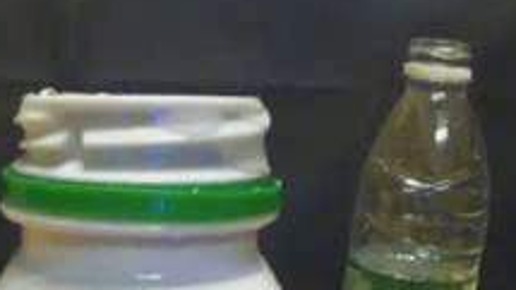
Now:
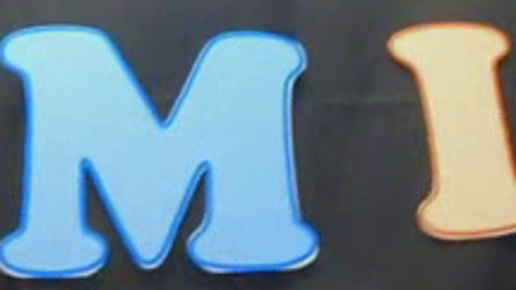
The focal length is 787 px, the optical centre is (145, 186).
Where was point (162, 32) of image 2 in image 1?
out of view
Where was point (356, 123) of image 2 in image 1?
out of view
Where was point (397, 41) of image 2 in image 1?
out of view
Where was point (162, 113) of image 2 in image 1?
out of view
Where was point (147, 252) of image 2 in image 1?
out of view
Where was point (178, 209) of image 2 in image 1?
out of view
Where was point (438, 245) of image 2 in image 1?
out of view
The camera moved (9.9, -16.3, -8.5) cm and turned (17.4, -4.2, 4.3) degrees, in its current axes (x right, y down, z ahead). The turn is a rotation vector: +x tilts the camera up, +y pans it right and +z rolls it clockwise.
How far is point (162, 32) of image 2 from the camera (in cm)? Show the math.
Match in image 1: out of view, so can't triangulate
Estimated depth ≈ 86.5 cm
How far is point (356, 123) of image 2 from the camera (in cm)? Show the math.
Match in image 1: out of view, so can't triangulate
Estimated depth ≈ 86.2 cm
